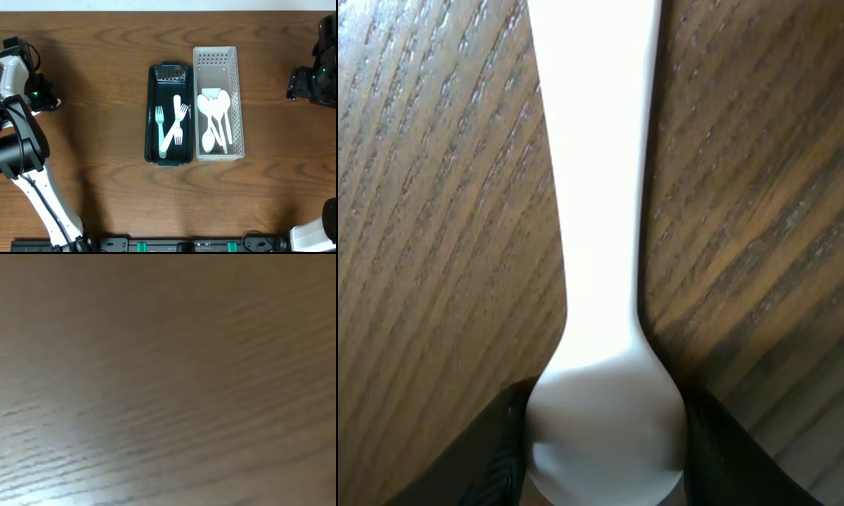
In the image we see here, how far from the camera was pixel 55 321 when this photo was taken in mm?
291

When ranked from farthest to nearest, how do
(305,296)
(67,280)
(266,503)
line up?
(266,503)
(305,296)
(67,280)

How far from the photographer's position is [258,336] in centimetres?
31.0

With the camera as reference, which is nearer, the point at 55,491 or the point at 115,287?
the point at 115,287

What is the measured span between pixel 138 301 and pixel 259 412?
0.093m

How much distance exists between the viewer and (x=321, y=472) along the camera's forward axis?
33.4cm

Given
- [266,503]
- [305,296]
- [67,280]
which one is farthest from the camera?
[266,503]

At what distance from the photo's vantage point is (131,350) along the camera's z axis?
0.301 meters

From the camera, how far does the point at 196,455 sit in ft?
1.051

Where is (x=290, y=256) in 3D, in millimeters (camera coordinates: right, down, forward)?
(64, -65, 302)

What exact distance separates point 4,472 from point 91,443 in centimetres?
5.2

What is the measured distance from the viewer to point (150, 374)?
30.6 cm

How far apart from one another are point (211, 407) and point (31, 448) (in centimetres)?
10.3

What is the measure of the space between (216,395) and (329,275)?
8.8cm

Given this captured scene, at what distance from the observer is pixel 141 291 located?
29.4 centimetres

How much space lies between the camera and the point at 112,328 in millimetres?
296

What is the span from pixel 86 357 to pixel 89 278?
0.138 feet

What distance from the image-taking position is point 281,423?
12.73 inches

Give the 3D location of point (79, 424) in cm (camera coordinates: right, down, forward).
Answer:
(-5.0, 2.5, 30.6)

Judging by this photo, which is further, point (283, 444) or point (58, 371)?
point (283, 444)

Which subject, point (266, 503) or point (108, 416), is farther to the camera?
point (266, 503)

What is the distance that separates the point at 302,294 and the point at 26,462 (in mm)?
177

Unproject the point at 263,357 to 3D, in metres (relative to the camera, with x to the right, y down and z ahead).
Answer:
(0.051, -0.012, 0.313)
